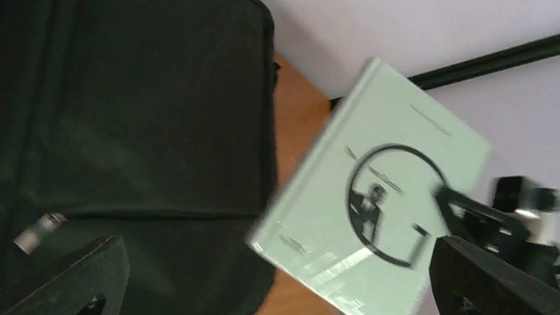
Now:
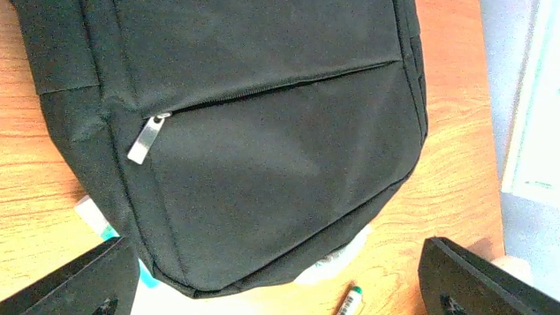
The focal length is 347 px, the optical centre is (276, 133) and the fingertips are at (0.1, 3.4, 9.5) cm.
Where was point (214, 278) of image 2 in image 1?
out of view
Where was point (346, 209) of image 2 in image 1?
out of view
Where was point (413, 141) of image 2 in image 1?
[261, 285]
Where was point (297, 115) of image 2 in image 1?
[167, 241]
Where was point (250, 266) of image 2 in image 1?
out of view
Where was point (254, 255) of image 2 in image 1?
out of view
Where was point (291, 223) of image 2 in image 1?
out of view
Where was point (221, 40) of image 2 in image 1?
[124, 171]
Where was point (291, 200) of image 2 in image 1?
[143, 313]
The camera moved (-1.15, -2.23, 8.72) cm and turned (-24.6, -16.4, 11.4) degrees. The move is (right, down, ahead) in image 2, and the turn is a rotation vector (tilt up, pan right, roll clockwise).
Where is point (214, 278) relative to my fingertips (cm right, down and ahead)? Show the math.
Match in image 1: out of view, so can't triangulate
Estimated depth ≈ 19.3 cm
Right of the camera = (x - centre x) · depth / focal length = (214 - 276) · 19.3 / 347 = -3.4 cm
Down from the camera = (y - centre y) · depth / focal length = (278 - 133) · 19.3 / 347 = 8.1 cm
Offset = (right, down, depth) - fingertips = (-3.4, 8.1, 19.3) - (0.1, 3.4, 9.5) = (-3.5, 4.7, 9.8) cm
Between the fingers? no
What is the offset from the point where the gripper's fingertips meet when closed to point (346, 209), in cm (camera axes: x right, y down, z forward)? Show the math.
Match in image 1: out of view, so can't triangulate
Estimated depth ≈ 25.8 cm
Right of the camera = (x - centre x) · depth / focal length = (346 - 276) · 25.8 / 347 = 5.2 cm
Down from the camera = (y - centre y) · depth / focal length = (209 - 133) · 25.8 / 347 = 5.7 cm
Offset = (right, down, depth) - fingertips = (5.2, 5.7, 25.8) - (0.1, 3.4, 9.5) = (5.1, 2.3, 16.3) cm
Between the fingers? no
